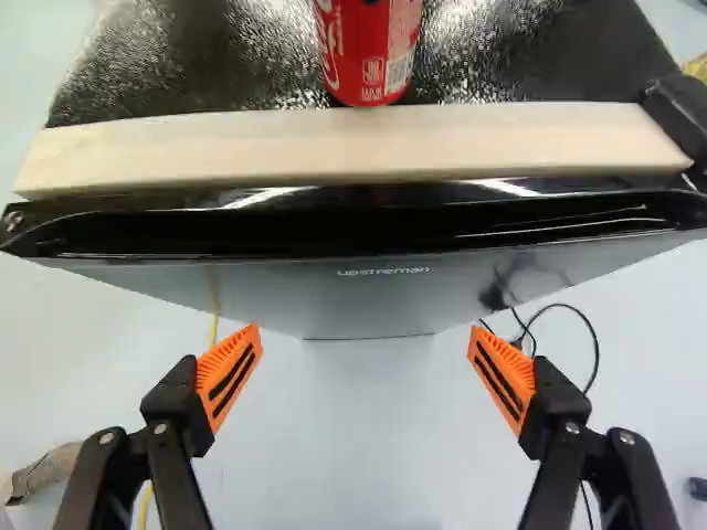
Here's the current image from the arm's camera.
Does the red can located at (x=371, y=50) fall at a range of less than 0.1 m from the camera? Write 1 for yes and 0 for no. 0
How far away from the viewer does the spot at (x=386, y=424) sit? Roughly 0.839 m.
